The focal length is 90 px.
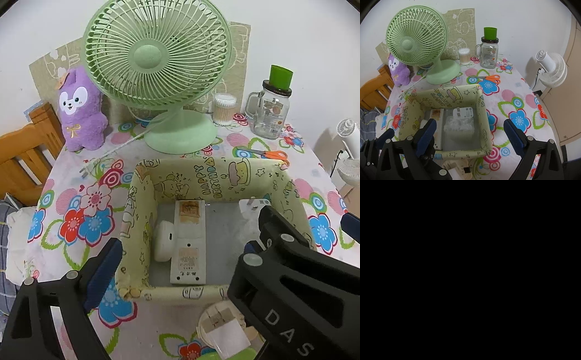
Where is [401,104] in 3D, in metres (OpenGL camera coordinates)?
(-0.311, -0.059, -0.303)

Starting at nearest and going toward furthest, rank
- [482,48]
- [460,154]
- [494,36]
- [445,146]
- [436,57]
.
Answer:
[460,154]
[445,146]
[436,57]
[494,36]
[482,48]

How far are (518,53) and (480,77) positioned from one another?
15.99 inches

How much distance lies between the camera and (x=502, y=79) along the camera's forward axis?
34.9 cm

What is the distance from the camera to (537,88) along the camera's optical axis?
101.1 centimetres

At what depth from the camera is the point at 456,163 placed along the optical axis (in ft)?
0.528

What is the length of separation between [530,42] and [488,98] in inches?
21.62

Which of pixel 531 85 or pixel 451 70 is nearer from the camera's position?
pixel 451 70

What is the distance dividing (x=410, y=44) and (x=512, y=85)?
0.375 meters

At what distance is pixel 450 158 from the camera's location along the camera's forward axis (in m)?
0.105

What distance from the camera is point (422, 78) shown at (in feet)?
1.297

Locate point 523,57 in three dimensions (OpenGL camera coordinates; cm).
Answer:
(41.1, 25.7, -55.4)

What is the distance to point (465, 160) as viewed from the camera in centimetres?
16.7

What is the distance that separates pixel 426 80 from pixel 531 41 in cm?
72.9

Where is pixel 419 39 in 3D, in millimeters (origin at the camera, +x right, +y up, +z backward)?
(-129, 131, -169)

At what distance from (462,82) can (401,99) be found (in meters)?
0.305

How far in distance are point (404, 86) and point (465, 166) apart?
0.465 m

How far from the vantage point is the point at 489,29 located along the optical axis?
0.265m

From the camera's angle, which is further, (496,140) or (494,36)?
(494,36)

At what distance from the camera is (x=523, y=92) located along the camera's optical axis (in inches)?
11.70

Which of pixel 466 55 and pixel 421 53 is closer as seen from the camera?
pixel 421 53

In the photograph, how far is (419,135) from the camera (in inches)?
2.72

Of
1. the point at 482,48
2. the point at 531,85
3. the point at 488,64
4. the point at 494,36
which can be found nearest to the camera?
the point at 494,36
